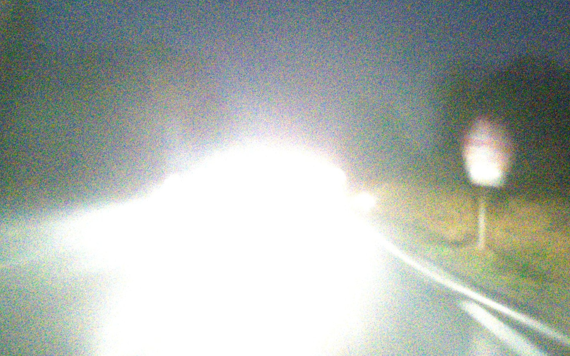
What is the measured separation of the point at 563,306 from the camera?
7.90 meters

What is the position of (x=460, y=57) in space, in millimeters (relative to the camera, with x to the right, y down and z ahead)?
(3952, -2590, 13528)

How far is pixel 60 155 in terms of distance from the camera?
29864mm

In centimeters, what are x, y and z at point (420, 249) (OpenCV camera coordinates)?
(324, 162, 1437)

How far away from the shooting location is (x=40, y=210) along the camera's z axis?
25141mm

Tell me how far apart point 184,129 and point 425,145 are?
24566mm

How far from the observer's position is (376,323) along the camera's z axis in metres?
6.98

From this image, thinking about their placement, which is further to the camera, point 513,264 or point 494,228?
point 494,228

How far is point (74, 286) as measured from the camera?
935 cm

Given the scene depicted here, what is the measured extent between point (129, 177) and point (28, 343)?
34965mm

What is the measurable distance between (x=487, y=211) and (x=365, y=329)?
51.6ft

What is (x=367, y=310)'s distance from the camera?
7390mm

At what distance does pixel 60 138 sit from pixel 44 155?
2.81 metres

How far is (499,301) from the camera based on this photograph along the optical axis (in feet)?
26.2

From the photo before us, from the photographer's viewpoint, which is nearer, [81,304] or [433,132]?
[81,304]

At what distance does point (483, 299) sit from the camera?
27.4ft

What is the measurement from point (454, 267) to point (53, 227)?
14.4 meters

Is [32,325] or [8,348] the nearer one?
[8,348]

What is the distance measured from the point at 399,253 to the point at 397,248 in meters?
0.93

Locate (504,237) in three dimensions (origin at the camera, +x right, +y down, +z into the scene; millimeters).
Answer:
(5949, 1529, 16156)

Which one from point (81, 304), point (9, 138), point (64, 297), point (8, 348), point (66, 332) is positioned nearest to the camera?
point (8, 348)

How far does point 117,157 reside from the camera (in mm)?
40642

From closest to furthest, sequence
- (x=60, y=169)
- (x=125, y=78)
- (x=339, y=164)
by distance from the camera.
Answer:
(x=60, y=169) → (x=125, y=78) → (x=339, y=164)
